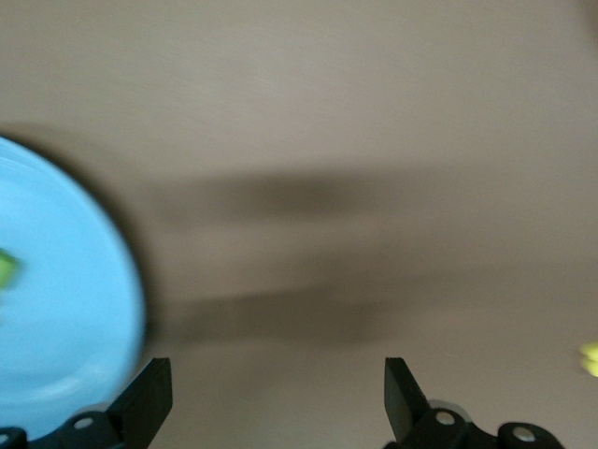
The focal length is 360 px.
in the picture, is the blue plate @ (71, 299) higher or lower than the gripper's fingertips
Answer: The blue plate @ (71, 299) is higher in the picture.
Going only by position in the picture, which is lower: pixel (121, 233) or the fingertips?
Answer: The fingertips are lower in the picture.
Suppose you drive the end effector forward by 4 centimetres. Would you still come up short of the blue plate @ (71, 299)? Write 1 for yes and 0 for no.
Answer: 1
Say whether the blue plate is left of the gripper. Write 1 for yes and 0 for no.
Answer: 1
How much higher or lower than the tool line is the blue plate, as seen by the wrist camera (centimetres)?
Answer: Target offset 1.4 centimetres up.
